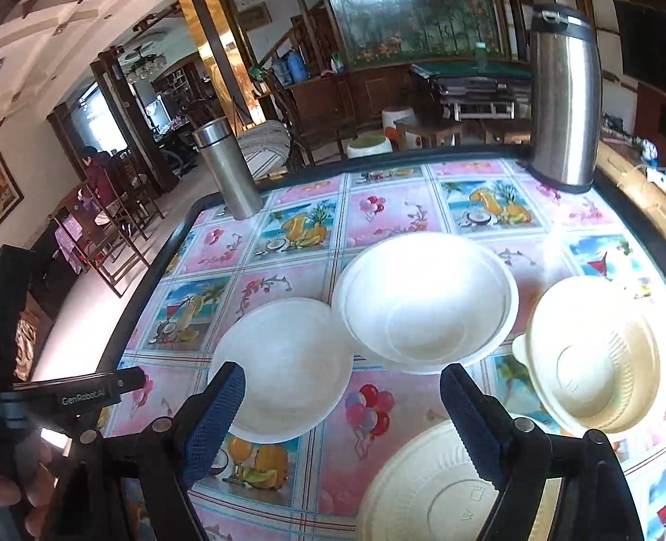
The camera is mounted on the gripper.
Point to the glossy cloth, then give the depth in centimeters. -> (380, 227), 38.2 cm
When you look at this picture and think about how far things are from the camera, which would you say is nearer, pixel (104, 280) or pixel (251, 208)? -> pixel (251, 208)
